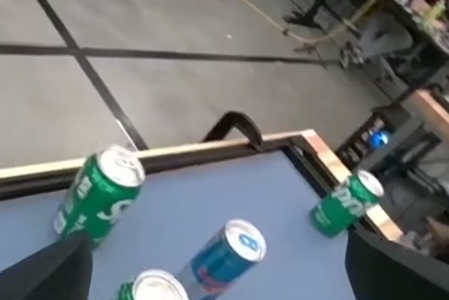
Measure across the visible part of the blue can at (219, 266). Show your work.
Real size ≈ 4.8 cm
Edge pixels: (203, 247), (233, 282)
Apparent size = √((233 - 203)² + (282 - 247)²) = 46 px
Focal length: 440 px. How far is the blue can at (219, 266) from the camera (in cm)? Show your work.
Distance from the camera = focal length × real size / apparent size = 440 × 4.8 / 46 = 45.9 cm
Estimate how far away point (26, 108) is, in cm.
173.9
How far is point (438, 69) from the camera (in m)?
3.460
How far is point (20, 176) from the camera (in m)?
0.512
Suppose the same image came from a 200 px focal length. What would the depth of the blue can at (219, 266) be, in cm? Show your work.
Distance from the camera = focal length × real size / apparent size = 200 × 4.8 / 46 = 20.9 cm
